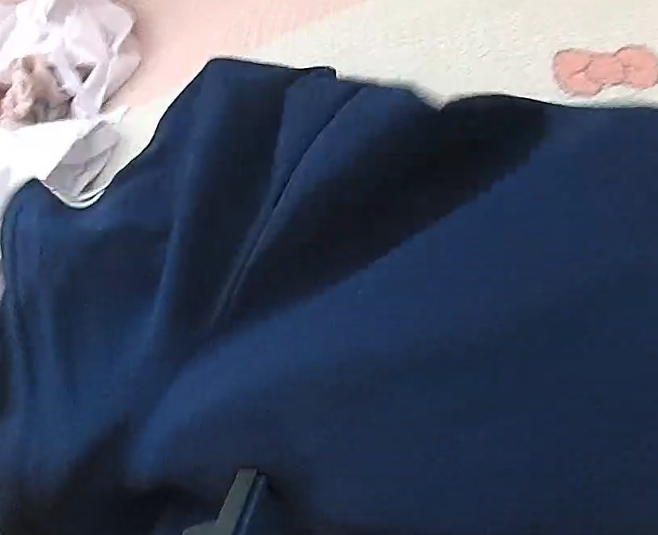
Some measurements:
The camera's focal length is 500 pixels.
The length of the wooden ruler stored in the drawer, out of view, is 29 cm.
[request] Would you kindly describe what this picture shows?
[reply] A large piece of dark navy fabric lies spread out with some folds on a pale surface, with crumpled whitish material at the upper left and part of a gripper at the bottom.
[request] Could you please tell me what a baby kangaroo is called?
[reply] A joey
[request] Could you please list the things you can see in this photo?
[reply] A dark navy cloth item, a pink and cream patterned surface, some crumpled whitish material and a dark gripper tip are in view.
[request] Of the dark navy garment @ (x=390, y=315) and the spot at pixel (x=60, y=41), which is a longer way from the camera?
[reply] spot at pixel (x=60, y=41)
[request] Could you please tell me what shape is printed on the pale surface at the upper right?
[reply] A pink bow
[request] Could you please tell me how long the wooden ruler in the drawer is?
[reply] 29 cm
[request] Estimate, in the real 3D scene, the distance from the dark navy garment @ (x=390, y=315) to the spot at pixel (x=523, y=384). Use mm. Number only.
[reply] 33
